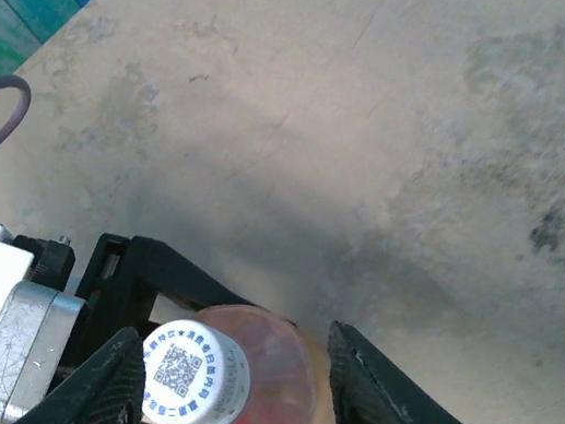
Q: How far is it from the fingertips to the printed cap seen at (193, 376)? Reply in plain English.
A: Looks like 0.029 m.
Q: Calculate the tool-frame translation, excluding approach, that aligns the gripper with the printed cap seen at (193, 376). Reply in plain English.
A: Move the gripper 0.011 m to the left and 0.024 m down.
